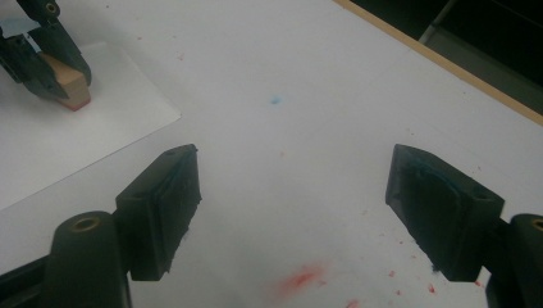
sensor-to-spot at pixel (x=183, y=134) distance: 20.0cm
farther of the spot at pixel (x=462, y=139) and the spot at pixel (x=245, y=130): the spot at pixel (x=462, y=139)
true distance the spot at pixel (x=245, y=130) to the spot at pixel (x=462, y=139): 23.5cm
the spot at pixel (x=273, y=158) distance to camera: 20.7cm
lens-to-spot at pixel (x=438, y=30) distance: 144.7cm
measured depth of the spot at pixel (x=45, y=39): 17.7cm
